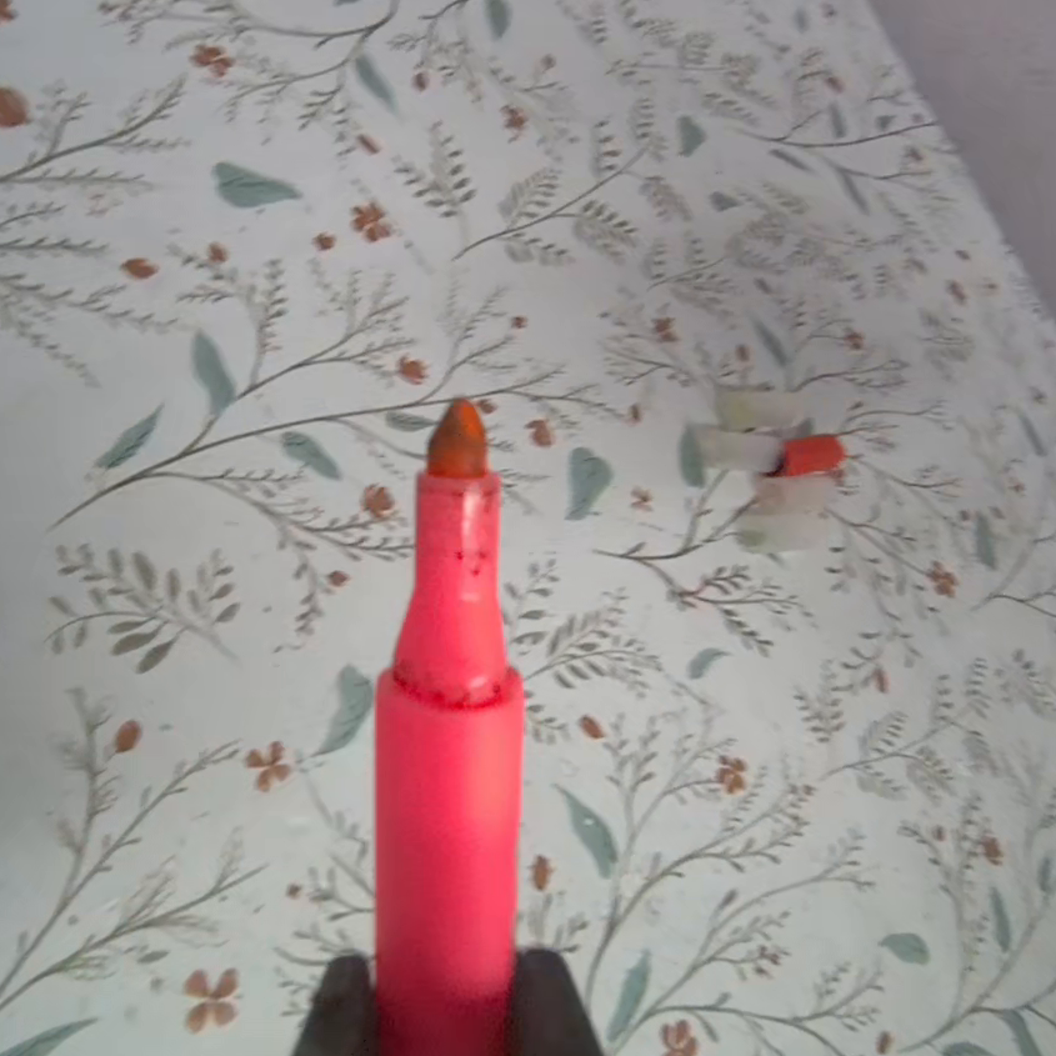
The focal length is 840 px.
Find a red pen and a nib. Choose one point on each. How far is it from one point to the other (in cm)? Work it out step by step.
Red pen: pixel (453, 691), depth ~ 8.0 cm
Nib: pixel (461, 446), depth ~ 8.1 cm
Gap in the image plane ~ 2.2 cm
Depth gap = 8.1 - 8.0 = 0.1 cm
Total distance = sqrt(gap in the image plane**2 + depth gap**2) = sqrt(2.2**2 + 0.1**2) = 2.2 cm
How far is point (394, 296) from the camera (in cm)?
31.6
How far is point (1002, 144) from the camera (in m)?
0.609
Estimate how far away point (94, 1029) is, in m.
0.198
